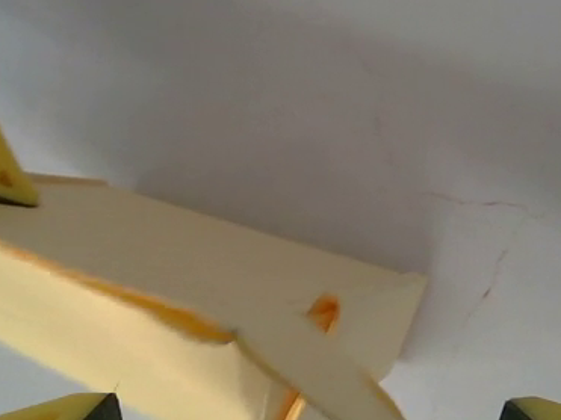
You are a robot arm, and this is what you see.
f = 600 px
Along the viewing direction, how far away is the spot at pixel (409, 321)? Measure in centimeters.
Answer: 22.4 centimetres
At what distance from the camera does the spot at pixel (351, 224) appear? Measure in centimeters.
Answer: 24.7 centimetres
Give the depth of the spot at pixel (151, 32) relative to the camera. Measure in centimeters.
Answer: 30.1 centimetres
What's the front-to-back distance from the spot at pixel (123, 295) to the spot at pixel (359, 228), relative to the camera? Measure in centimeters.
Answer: 11.6 centimetres
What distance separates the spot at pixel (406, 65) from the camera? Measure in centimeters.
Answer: 24.5 centimetres
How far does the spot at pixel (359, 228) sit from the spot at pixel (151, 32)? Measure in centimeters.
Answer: 14.8 centimetres
